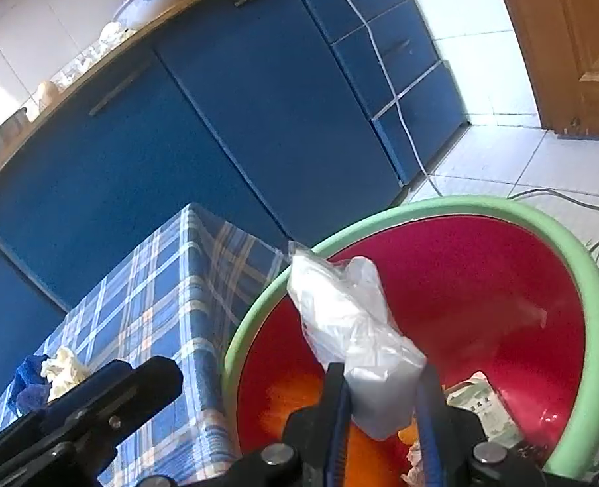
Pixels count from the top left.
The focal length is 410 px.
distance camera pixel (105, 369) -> 190 mm.
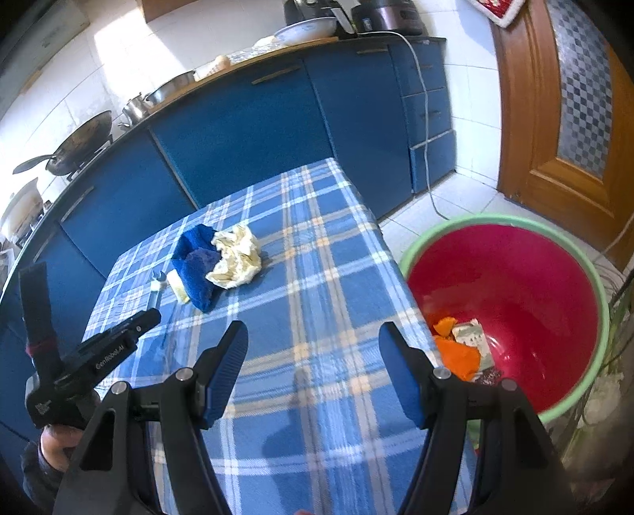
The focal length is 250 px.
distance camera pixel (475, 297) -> 336 mm.
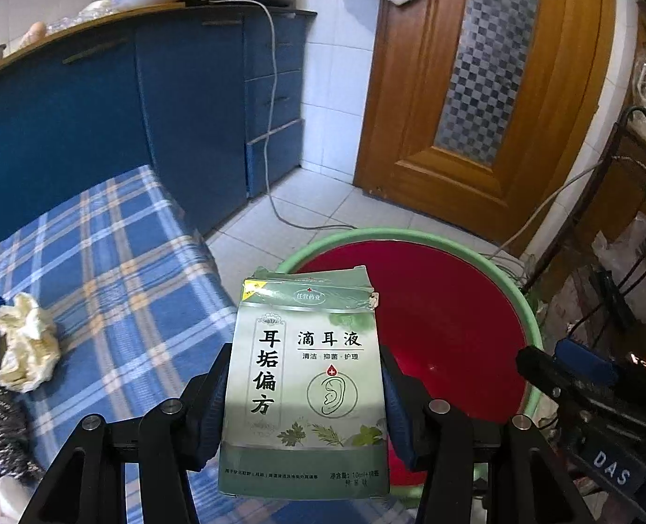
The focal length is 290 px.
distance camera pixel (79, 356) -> 137 mm.
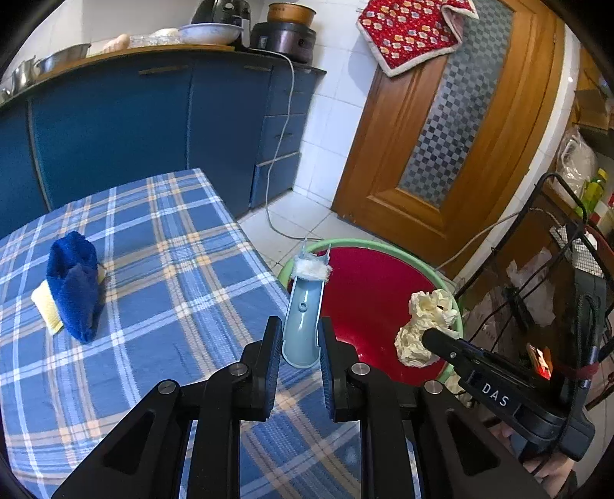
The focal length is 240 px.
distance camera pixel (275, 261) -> 1037 mm.
